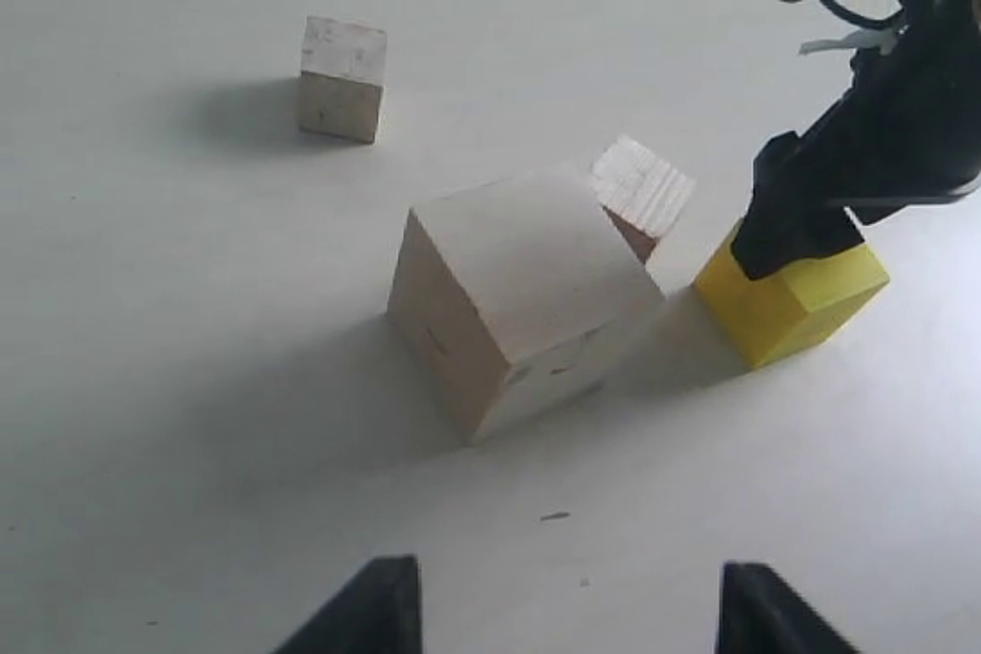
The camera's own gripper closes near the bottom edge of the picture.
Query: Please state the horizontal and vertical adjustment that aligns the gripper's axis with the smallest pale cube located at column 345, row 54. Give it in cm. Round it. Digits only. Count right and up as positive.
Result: -11, +7
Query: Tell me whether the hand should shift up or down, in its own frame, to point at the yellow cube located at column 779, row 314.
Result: down
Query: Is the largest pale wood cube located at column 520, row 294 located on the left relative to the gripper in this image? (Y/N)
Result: Y
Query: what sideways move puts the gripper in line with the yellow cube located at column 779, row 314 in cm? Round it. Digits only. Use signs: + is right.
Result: +10
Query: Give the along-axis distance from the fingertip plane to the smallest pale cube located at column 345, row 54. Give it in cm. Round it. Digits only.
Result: 36
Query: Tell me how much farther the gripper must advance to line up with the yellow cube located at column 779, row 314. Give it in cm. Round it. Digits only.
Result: 32
